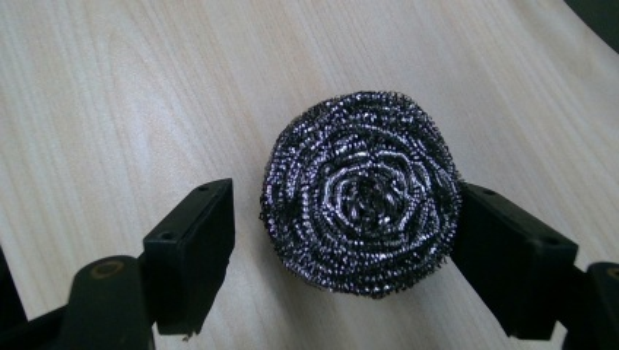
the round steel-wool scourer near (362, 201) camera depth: 8.5cm
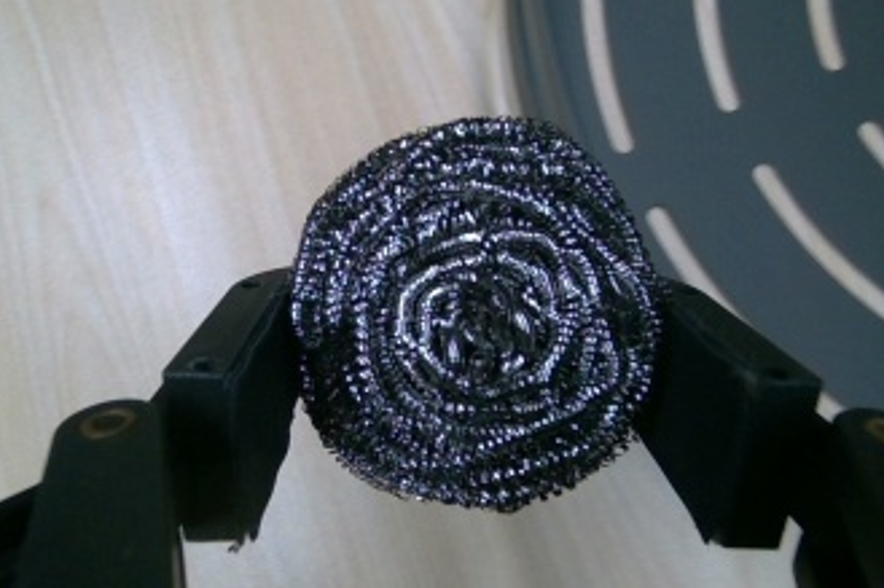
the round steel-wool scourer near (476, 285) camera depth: 6.8cm
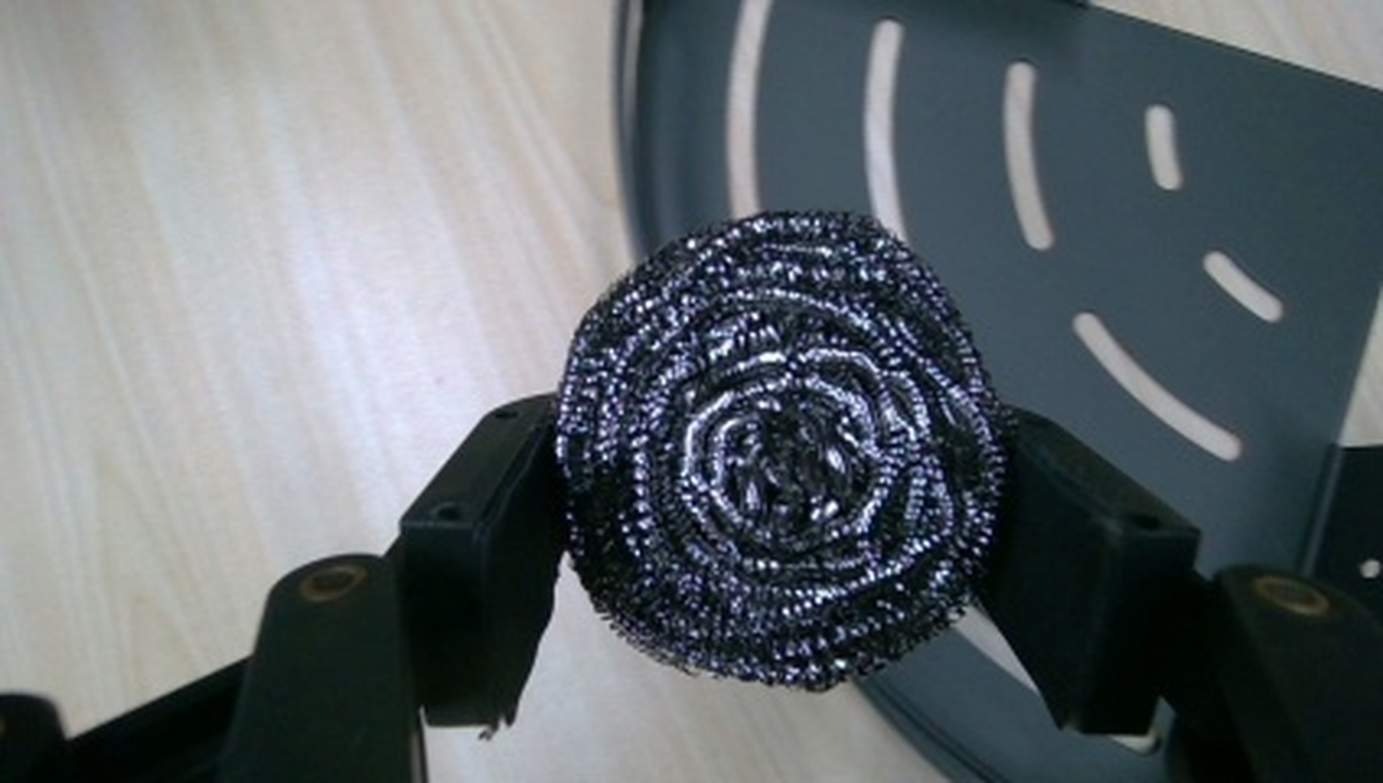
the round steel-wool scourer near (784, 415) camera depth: 6.8cm
